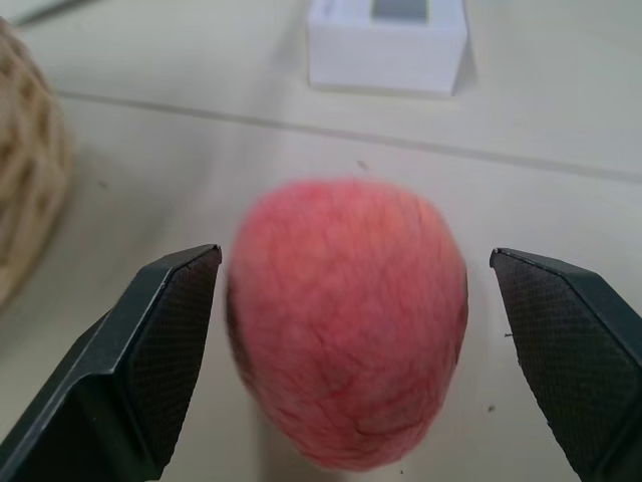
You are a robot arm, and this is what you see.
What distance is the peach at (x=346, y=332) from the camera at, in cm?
~7.1 centimeters.

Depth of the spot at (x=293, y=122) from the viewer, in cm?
~18.8 centimeters.

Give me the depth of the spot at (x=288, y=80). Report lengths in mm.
~209 millimeters.

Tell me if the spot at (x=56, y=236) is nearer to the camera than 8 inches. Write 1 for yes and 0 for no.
1

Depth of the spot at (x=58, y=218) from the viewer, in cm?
~15.0 centimeters.

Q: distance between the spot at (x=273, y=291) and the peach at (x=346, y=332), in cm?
~1.6 centimeters.

